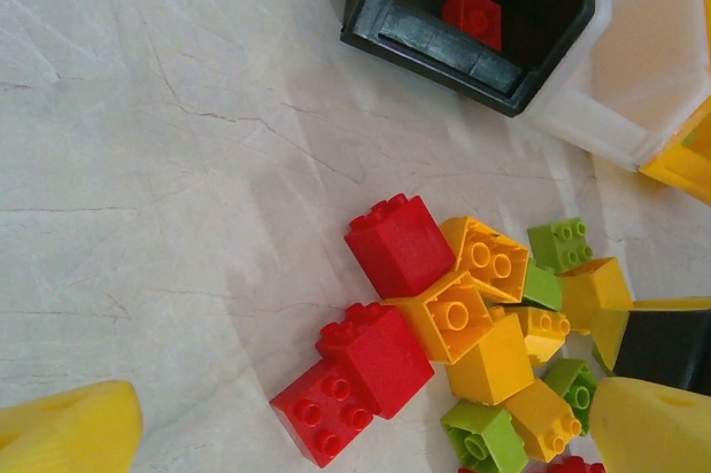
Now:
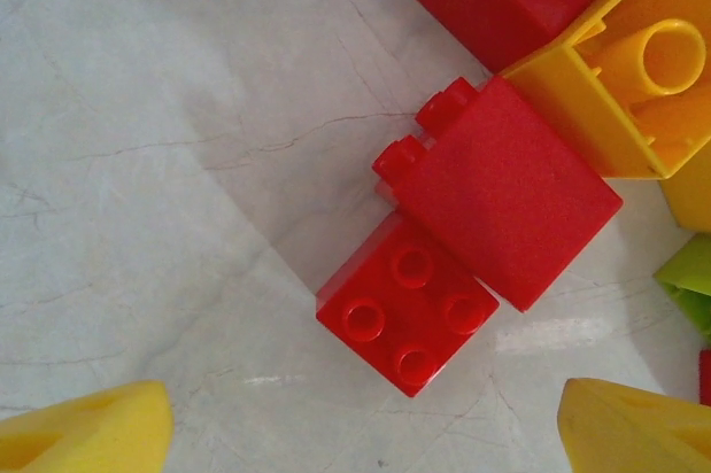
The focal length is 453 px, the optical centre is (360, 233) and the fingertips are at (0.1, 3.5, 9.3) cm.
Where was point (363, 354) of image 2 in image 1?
[303, 435]
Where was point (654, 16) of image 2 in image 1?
[453, 298]
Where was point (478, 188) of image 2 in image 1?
[378, 355]
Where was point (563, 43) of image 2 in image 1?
[422, 301]
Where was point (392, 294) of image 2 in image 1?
[327, 402]
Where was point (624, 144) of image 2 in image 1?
[438, 346]
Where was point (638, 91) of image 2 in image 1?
[445, 326]
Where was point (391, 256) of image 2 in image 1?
[331, 381]
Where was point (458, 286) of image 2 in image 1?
[359, 404]
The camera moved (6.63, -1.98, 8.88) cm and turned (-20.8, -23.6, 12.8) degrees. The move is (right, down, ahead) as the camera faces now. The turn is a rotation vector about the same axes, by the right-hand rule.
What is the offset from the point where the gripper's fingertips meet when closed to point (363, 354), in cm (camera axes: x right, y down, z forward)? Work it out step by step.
In image 1: (303, 435)
Lens distortion: small
With the camera's turn undone = (303, 435) rotated by (20.8, 23.6, -12.8) degrees = (518, 249)
Shift in x = 518 − 363 = 155 px
Pixels from centre = 518 − 360 = 158 px
Depth = (focal length × move right − pixels from centre × move ahead) ÷ shift = (453 × 6.63 − 158 × 8.88) ÷ 155 = (3003.39 − 1403.04) ÷ 155 = 1600.35 ÷ 155 = 10.3 cm
Right of the camera = (x − centre x) × depth ÷ focal length = (363 − 360) × 10.3 ÷ 453 = 0.1 cm
Down from the camera = (y − centre y) × depth ÷ focal length = (354 − 233) × 10.3 ÷ 453 = 2.8 cm
Offset = (right, down, depth) − fingertips = (0.1, 2.8, 10.3) − (0.1, 3.5, 9.3) = (0.0, -0.7, 1.0) cm
Is that point where the fingertips would close? maybe
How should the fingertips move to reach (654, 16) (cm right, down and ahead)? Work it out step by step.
In image 1: (453, 298)
Lens distortion: small
With the camera's turn undone = (453, 298) rotated by (20.8, 23.6, -12.8) degrees = (681, 74)
Shift in y = 74 − 16 = 58 px
Pixels from centre = 74 − 233 = -159 px
Depth = (focal length × move down − pixels from centre × move ahead) ÷ shift = (453 × (-1.98) − (-159) × 8.88) ÷ 58 = (-896.94 − (-1411.92)) ÷ 58 = 514.98 ÷ 58 = 8.9 cm
Right of the camera = (x − centre x) × depth ÷ focal length = (654 − 360) × 8.9 ÷ 453 = 5.8 cm
Down from the camera = (y − centre y) × depth ÷ focal length = (16 − 233) × 8.9 ÷ 453 = -4.3 cm
Offset = (right, down, depth) − fingertips = (5.8, -4.3, 8.9) − (0.1, 3.5, 9.3) = (5.7, -7.8, -0.4) cm
Is that point where the fingertips would close? no
